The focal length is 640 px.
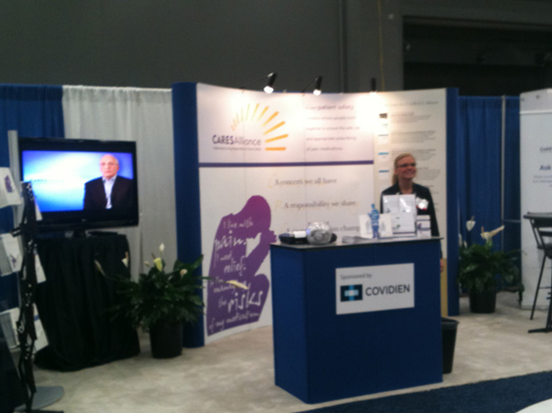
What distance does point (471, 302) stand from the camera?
20.9 ft

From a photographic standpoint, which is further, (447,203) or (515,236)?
(515,236)

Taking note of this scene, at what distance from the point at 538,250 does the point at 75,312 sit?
14.5 ft

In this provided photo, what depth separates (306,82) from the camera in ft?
24.6

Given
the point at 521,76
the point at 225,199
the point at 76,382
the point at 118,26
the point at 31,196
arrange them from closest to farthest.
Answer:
the point at 31,196 → the point at 76,382 → the point at 225,199 → the point at 118,26 → the point at 521,76

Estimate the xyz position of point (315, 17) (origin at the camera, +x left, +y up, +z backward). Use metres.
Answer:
(-0.47, 2.24, -7.54)

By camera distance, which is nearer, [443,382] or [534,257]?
[443,382]

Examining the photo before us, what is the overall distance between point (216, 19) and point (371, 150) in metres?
2.29

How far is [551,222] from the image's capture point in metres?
5.12

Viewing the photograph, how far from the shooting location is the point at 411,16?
25.6 feet

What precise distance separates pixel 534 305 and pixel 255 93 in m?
3.38

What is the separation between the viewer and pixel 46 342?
3.96 meters

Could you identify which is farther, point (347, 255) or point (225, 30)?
point (225, 30)

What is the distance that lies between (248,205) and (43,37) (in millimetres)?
2650

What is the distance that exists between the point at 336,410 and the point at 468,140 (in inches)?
177

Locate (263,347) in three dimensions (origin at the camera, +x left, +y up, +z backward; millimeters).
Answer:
(107, -1169, -5270)

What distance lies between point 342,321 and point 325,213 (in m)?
2.45

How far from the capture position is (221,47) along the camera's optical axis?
7.07 metres

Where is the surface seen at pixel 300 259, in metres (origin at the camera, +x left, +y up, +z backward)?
(-0.15, -0.32, -3.79)

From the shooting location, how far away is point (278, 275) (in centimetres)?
412

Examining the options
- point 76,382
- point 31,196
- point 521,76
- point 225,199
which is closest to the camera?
point 31,196

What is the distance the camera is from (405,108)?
6301 millimetres

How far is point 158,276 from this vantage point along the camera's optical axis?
196 inches
